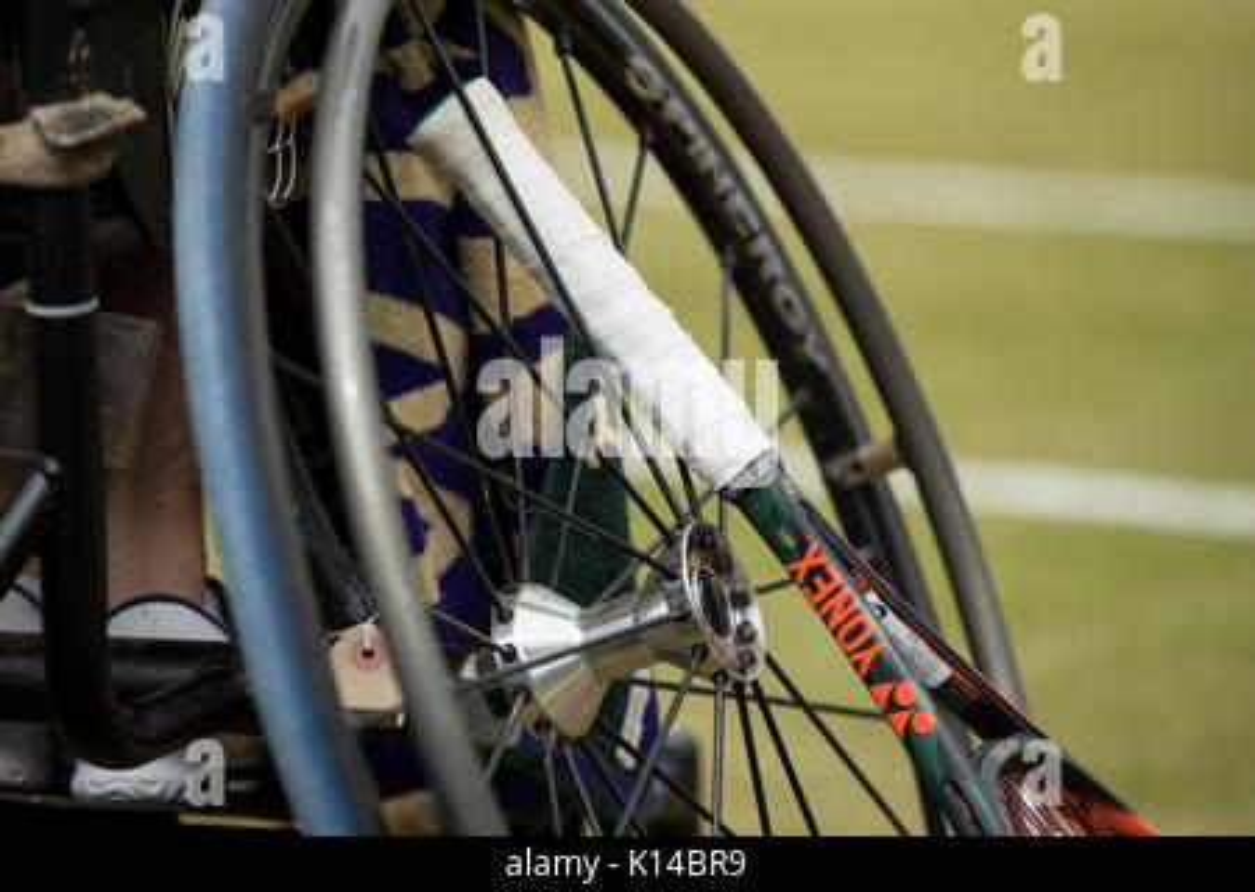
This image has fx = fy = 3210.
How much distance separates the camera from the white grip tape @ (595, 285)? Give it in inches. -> 53.1 in from the camera.
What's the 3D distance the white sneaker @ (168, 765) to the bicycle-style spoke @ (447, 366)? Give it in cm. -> Close to 21.3 cm.
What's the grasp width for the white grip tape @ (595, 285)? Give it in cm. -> Just about 3.5 cm.
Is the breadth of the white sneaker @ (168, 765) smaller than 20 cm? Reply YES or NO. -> YES
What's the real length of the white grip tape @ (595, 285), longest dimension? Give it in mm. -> Estimated 198 mm.
